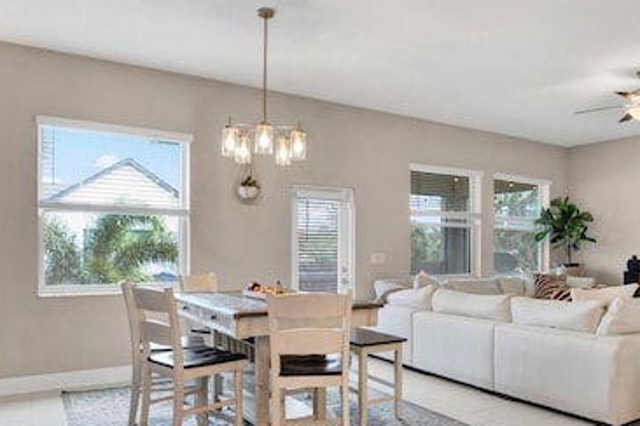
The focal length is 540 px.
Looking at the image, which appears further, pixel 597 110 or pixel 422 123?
pixel 422 123

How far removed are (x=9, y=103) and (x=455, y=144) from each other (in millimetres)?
4970

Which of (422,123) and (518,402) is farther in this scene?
(422,123)

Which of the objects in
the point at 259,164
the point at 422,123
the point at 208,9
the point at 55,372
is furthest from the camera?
the point at 422,123

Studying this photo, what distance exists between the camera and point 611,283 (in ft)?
24.8

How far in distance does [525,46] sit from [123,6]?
300 centimetres

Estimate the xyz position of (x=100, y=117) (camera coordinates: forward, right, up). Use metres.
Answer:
(5.10, -1.90, 0.82)

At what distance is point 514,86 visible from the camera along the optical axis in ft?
17.7

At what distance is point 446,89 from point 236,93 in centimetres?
214

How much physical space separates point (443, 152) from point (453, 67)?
229 cm

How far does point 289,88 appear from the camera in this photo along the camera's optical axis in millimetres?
5754

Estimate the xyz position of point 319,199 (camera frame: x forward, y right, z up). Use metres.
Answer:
(6.20, 0.01, 0.14)

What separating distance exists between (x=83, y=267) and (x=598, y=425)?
173 inches

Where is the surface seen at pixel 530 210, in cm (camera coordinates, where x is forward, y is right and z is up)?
(819, 330, 4)

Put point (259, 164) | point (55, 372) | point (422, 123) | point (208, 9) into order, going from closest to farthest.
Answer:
point (208, 9)
point (55, 372)
point (259, 164)
point (422, 123)

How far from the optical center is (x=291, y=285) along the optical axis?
5.86 metres

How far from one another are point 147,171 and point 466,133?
4186mm

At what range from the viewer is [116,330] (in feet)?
16.5

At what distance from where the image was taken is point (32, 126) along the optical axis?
15.9ft

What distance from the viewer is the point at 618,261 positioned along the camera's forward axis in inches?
296

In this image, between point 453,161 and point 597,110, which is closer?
point 597,110

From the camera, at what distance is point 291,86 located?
569cm

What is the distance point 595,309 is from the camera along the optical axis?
362cm
